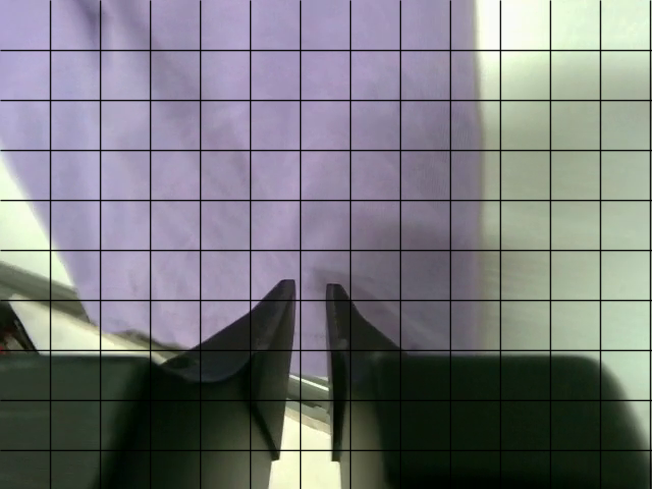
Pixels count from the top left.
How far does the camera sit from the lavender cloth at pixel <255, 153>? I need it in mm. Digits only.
158
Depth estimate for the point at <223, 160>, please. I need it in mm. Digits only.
167
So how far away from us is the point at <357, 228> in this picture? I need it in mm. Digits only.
154
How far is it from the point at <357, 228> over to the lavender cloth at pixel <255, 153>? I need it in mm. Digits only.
50
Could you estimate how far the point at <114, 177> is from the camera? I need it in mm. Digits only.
204
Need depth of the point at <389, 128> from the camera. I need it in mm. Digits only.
129
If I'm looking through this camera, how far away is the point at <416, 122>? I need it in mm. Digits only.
125
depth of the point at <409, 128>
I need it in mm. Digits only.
127
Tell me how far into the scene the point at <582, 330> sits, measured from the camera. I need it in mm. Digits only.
133
